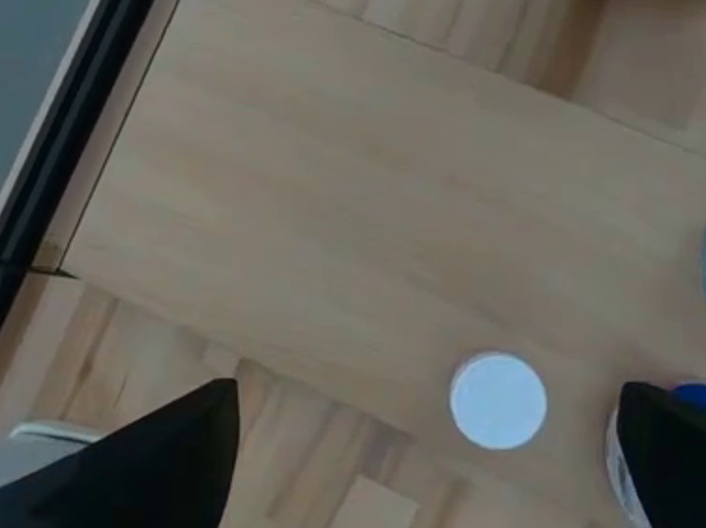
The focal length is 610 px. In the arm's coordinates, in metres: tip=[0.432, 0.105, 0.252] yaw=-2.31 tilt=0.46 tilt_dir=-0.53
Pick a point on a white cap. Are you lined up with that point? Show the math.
White cap: pixel (497, 396)
Going straight down, the gripper lands at: (448, 391)
Error right in the image ≈ 0.020 m
Error up in the image ≈ -0.002 m
Image right, in the arm's axes = (cos(yaw), sin(yaw)) = (cos(-2.31), sin(-2.31)) = (-0.674, -0.739)
Image up, in the arm's axes = (-sin(yaw), cos(yaw)) = (0.739, -0.674)
Move = error right × image right + error up × image up = 0.020 × (-0.674, -0.739) + (-0.002) × (0.739, -0.674) = (-0.015, -0.013) m
New position = tip + move = (0.432, 0.105) + (-0.015, -0.013) = (0.417, 0.092) m
Length of the move = √((-0.015)² + (-0.013)²) = 0.01985 m
Lined up (within 0.02 m)? 0.01985 < 0.02, so yes
